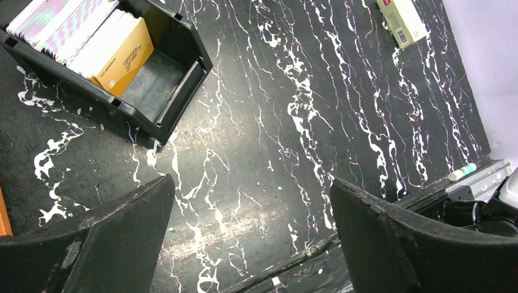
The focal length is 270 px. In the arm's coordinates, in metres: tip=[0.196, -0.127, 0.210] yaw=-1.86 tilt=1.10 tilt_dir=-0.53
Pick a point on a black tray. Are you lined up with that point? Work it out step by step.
Black tray: pixel (153, 101)
Where the gripper would land if lowered vertically: (183, 188)
Gap right in the image ≈ -0.042 m
Gap up in the image ≈ 0.107 m
Image right, in the arm's axes = (cos(yaw), sin(yaw)) = (cos(-1.86), sin(-1.86)) = (-0.285, -0.958)
Image up, in the arm's axes = (-sin(yaw), cos(yaw)) = (0.958, -0.285)
Move = gap right × image right + gap up × image up = -0.042 × (-0.285, -0.958) + 0.107 × (0.958, -0.285) = (0.114, 0.010) m
New position = tip + move = (0.196, -0.127) + (0.114, 0.010) = (0.310, -0.117) m
Distance to move = √(0.114² + 0.010²) = 0.114 m
Lined up (within 0.02 m)? 0.114 ≥ 0.02, so no
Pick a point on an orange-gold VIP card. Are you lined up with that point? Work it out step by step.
Orange-gold VIP card: pixel (117, 73)
Where the gripper would land if lowered vertically: (183, 188)
Gap right in the image ≈ -0.082 m
Gap up in the image ≈ 0.123 m
Image right, in the arm's axes = (cos(yaw), sin(yaw)) = (cos(-1.86), sin(-1.86)) = (-0.285, -0.958)
Image up, in the arm's axes = (-sin(yaw), cos(yaw)) = (0.958, -0.285)
Move = gap right × image right + gap up × image up = -0.082 × (-0.285, -0.958) + 0.123 × (0.958, -0.285) = (0.141, 0.044) m
New position = tip + move = (0.196, -0.127) + (0.141, 0.044) = (0.337, -0.083) m
Distance to move = √(0.141² + 0.044²) = 0.148 m
Lined up (within 0.02 m)? 0.148 ≥ 0.02, so no
